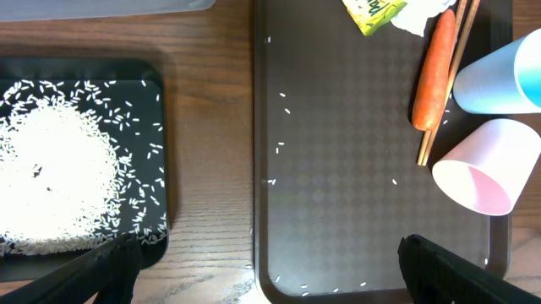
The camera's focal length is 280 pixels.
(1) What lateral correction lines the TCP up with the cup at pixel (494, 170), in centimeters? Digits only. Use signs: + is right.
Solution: 21
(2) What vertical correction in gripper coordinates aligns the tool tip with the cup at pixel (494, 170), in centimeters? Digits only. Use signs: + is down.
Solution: 5
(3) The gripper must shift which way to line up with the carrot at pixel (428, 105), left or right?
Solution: right
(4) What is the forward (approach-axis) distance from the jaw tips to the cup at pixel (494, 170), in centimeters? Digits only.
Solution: 15
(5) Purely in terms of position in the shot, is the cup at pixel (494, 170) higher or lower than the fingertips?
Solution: higher
